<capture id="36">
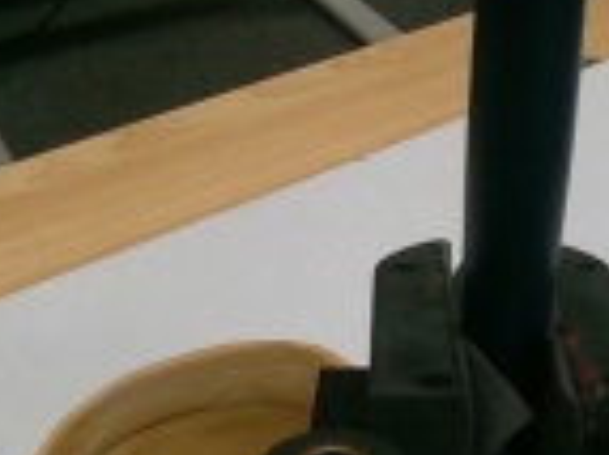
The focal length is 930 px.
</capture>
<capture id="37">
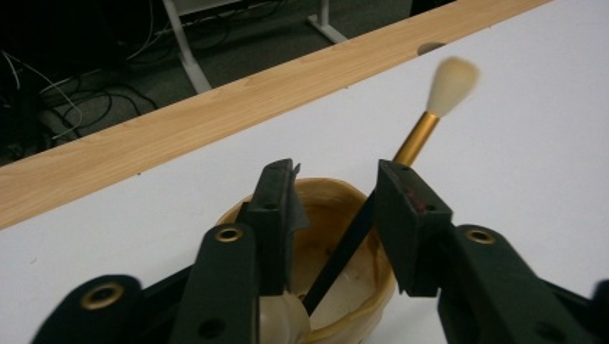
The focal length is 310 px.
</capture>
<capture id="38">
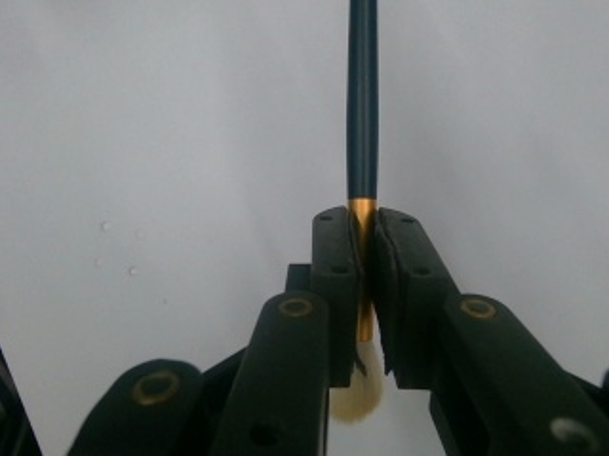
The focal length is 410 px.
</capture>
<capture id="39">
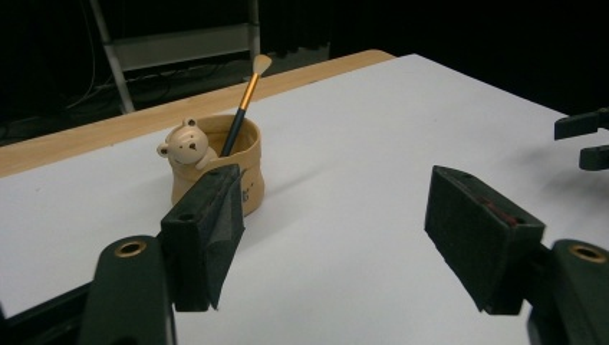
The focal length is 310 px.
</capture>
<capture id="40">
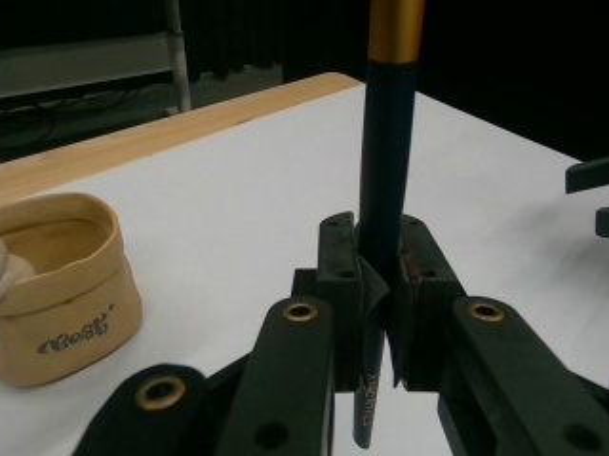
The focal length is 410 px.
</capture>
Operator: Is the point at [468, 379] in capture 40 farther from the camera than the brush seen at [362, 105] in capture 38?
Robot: No
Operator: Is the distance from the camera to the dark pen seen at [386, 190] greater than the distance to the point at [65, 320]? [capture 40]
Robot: No
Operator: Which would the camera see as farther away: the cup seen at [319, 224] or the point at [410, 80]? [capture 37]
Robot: point at [410, 80]
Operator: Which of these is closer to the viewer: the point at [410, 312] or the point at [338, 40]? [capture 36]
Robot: point at [410, 312]
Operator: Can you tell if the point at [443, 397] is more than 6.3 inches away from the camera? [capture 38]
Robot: No
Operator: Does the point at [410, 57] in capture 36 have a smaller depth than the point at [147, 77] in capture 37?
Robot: Yes
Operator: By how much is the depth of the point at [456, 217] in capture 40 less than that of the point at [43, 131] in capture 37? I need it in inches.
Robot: 36.6
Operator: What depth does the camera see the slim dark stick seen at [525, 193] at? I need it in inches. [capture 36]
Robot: 3.3
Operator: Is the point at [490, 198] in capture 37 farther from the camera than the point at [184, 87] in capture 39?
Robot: No
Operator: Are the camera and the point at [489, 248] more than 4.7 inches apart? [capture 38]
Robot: Yes
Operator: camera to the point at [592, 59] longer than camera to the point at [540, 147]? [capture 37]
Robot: Yes
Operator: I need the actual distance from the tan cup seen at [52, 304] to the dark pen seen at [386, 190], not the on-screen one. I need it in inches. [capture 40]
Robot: 7.3
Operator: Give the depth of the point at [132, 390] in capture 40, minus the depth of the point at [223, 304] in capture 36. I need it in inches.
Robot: -10.4
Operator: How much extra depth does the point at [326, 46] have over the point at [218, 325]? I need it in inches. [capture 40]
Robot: 41.1
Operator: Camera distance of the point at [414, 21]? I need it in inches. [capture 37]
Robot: 16.4
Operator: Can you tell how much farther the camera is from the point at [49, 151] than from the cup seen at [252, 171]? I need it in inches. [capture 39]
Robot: 4.4
